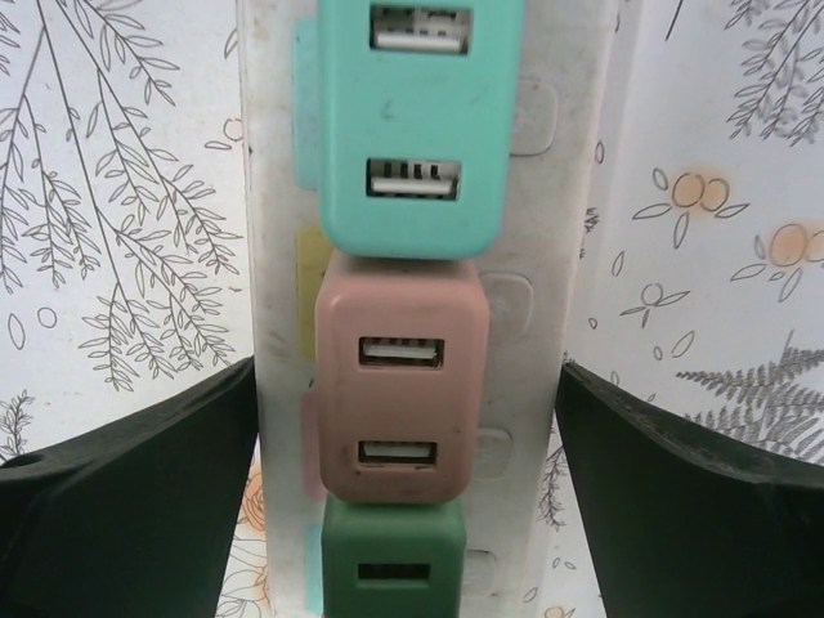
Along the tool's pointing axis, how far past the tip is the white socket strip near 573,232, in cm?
0.6 cm forward.
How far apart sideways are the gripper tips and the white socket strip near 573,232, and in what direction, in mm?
That's 38 mm to the right.
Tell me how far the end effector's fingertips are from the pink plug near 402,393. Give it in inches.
2.9 in in a straight line.
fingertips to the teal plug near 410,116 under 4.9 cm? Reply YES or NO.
NO
